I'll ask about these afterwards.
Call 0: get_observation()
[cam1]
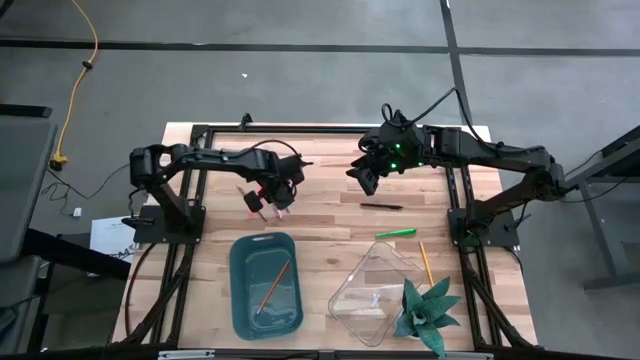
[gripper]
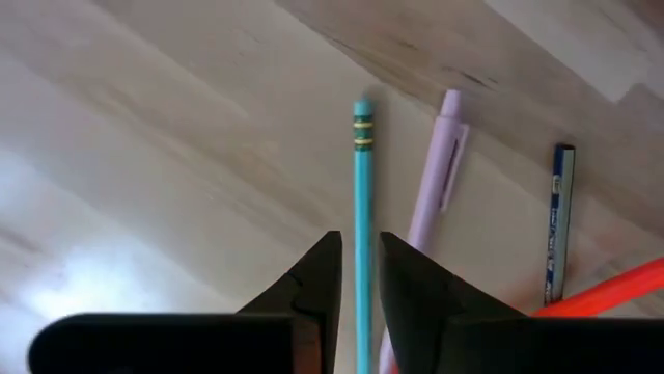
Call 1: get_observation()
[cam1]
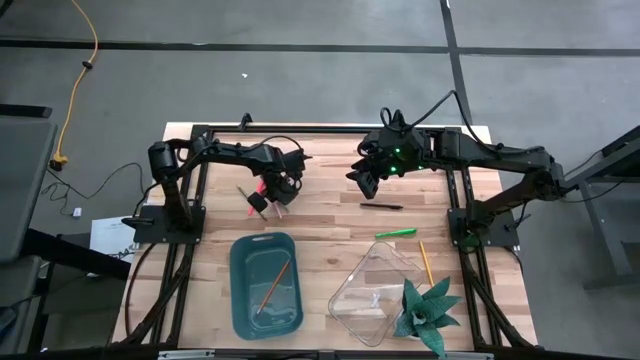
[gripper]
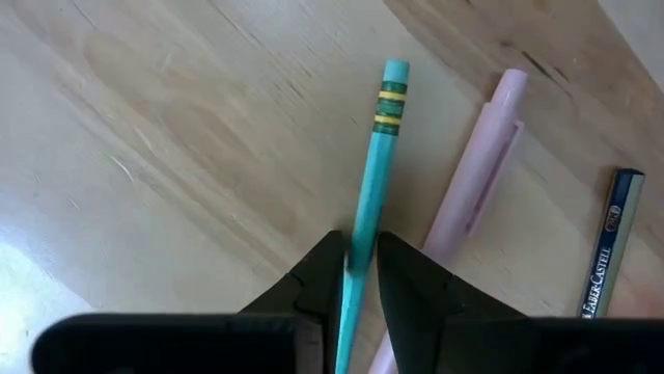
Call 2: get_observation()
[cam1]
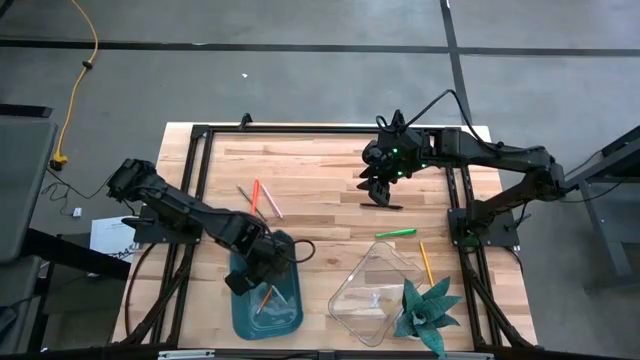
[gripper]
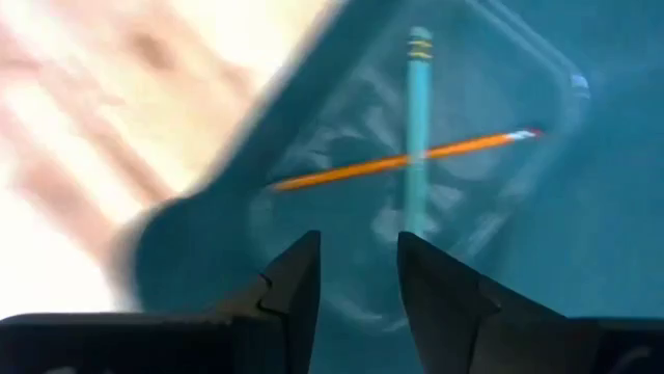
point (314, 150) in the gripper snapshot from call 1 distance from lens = 10.4 cm
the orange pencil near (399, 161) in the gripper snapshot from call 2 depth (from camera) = 24.2 cm
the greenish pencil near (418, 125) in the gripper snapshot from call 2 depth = 23.9 cm
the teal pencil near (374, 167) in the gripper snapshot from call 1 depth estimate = 9.9 cm
